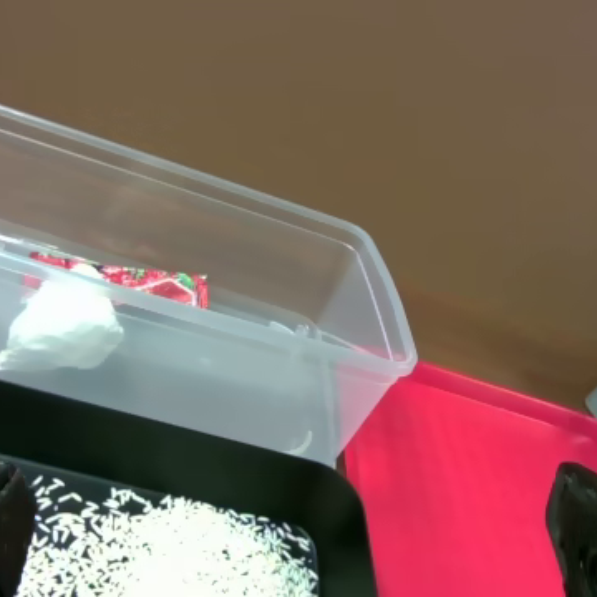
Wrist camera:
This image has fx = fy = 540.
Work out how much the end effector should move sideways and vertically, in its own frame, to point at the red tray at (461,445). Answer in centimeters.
13.0 right and 20.8 down
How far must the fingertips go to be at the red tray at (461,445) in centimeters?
35.1
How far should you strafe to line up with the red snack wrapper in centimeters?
7.8 left
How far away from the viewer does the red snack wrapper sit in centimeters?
42.8
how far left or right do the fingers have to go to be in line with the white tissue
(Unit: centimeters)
10.7 left
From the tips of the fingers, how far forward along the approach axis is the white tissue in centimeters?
15.3
